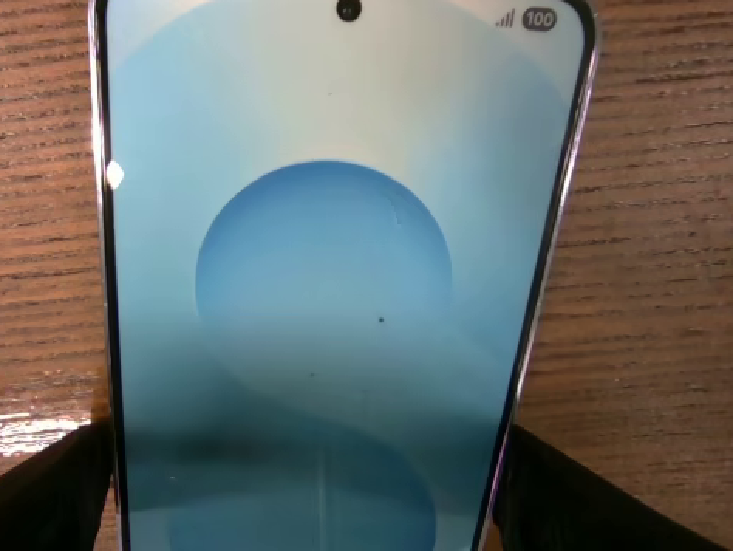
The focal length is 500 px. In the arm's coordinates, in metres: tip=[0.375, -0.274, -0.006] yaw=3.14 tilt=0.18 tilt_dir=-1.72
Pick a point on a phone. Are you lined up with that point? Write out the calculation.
Phone: pixel (337, 132)
Where the gripper would land: (297, 451)
Gap right in the image ≈ 0.005 m
Gap up in the image ≈ 0.058 m
Image right, in the arm's axes = (cos(yaw), sin(yaw)) = (cos(3.14), sin(3.14)) = (-1.000, 0.002)
Image up, in the arm's axes = (-sin(yaw), cos(yaw)) = (-0.002, -1.000)
Move = gap right * image right + gap up * image up = 0.005 * (-1.000, 0.002) + 0.058 * (-0.002, -1.000) = (-0.005, -0.058) m
New position = tip + move = (0.375, -0.274) + (-0.005, -0.058) = (0.370, -0.332) m
Distance to move = sqrt((-0.005)^2 + (-0.058)^2) = 0.058 m
Lined up (within 0.02 m)? 0.058 >= 0.02, so no
